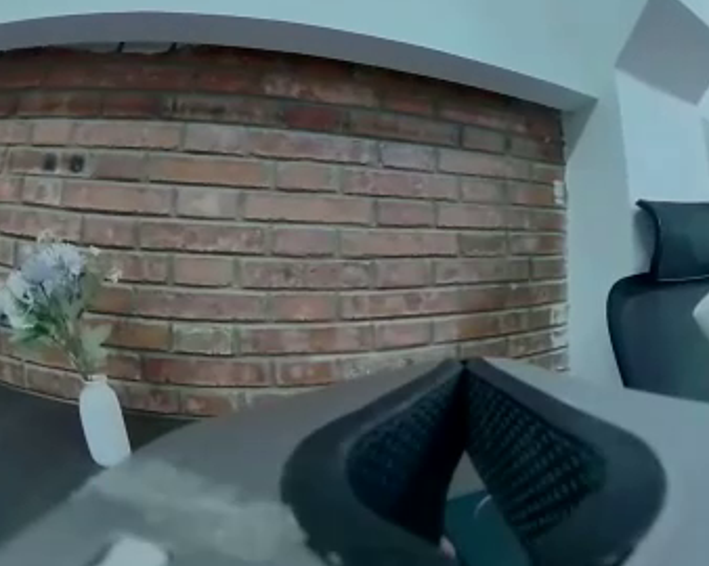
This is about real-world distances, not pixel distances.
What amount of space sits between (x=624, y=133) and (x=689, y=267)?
30.2 centimetres

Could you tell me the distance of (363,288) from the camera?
60.0 centimetres

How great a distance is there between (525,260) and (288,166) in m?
0.530

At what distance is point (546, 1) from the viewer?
1.376ft

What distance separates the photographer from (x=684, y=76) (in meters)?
0.381

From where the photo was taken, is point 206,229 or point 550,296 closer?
point 206,229

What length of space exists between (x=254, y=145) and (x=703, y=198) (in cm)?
104.8

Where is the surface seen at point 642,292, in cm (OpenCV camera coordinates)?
(45.9, 4.5, 38.9)

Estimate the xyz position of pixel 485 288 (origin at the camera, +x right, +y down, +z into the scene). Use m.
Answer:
(0.268, 0.019, 0.629)

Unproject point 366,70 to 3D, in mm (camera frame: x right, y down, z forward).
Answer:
(2, -413, 538)

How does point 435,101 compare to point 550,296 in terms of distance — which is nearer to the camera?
point 435,101

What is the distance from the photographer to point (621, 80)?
0.411m

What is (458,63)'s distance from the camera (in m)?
0.449

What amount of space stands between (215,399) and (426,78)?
29.26 inches

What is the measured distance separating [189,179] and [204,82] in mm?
180

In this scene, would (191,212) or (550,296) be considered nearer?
(191,212)

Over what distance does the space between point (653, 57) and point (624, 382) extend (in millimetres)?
702

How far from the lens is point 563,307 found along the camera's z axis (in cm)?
65.9

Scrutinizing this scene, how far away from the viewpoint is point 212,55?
0.505 metres

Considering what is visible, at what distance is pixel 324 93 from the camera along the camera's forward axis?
1.768 feet

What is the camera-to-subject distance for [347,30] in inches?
15.86
